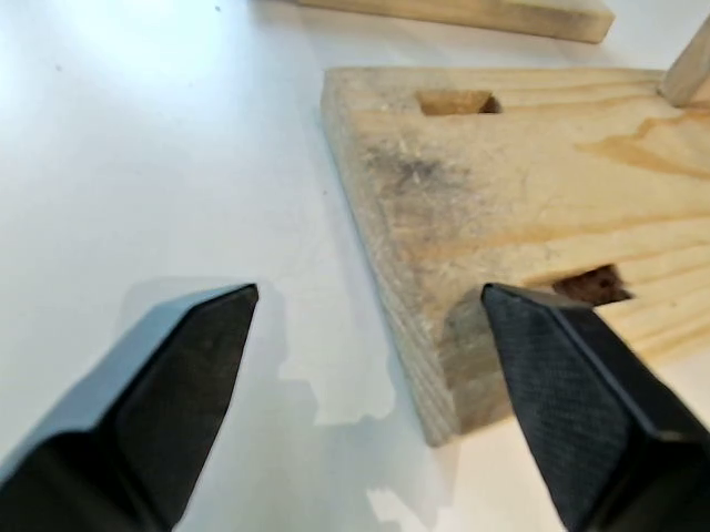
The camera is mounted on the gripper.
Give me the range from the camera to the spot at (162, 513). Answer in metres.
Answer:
0.060
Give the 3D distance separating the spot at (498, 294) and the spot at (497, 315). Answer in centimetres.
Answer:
0.6
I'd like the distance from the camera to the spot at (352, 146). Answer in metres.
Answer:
0.121
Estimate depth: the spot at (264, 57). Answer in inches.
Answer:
7.0
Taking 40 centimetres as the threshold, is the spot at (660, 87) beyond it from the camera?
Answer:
no
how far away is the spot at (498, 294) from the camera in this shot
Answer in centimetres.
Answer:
9.0
